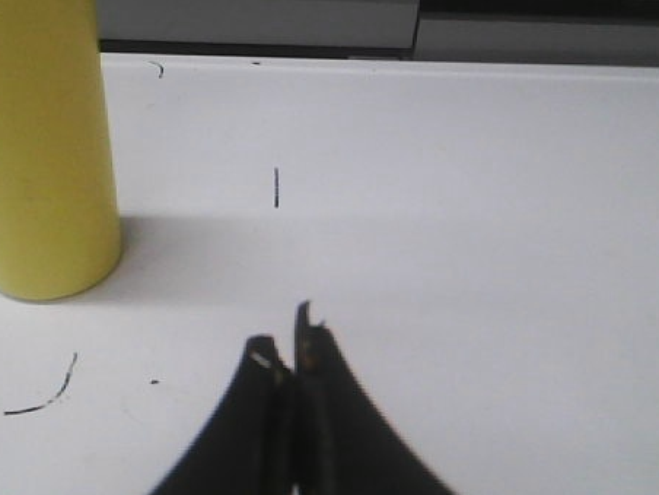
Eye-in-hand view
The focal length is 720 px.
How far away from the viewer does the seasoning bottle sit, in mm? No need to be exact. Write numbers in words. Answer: Two hundred sixty millimetres
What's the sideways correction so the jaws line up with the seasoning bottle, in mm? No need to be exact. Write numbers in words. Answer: One hundred millimetres left
